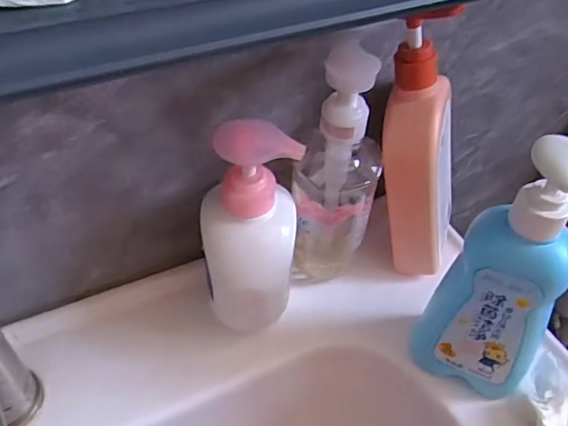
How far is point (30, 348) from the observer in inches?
16.24

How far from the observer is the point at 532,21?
47.6 centimetres

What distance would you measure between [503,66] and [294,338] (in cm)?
31.9

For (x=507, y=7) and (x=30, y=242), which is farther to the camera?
(x=507, y=7)

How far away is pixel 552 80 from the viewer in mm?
557

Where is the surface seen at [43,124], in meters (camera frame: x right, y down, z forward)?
(-0.144, -0.054, 0.327)

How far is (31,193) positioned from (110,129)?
0.222 feet

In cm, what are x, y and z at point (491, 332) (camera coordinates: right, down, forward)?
(13.9, 8.0, 35.3)

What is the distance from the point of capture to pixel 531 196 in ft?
0.98

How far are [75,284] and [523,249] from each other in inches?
12.80

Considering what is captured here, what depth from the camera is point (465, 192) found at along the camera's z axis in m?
0.62

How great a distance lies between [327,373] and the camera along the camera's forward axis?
0.44 metres

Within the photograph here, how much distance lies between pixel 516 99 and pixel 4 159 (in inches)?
18.80

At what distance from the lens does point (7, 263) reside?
1.256 feet

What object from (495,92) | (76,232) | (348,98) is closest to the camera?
(348,98)

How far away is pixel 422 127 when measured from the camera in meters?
0.38

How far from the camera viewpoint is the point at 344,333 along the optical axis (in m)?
0.43

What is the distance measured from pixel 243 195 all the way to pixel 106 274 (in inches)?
5.88

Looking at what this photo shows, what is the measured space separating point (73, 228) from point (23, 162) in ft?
0.23

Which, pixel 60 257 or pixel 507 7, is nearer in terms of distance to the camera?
pixel 60 257

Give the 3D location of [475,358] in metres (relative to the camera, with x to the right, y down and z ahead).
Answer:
(0.137, 0.104, 0.377)

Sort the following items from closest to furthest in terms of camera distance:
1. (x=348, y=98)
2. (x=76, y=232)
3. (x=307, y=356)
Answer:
1. (x=348, y=98)
2. (x=76, y=232)
3. (x=307, y=356)

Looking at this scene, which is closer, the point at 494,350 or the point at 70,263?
the point at 494,350
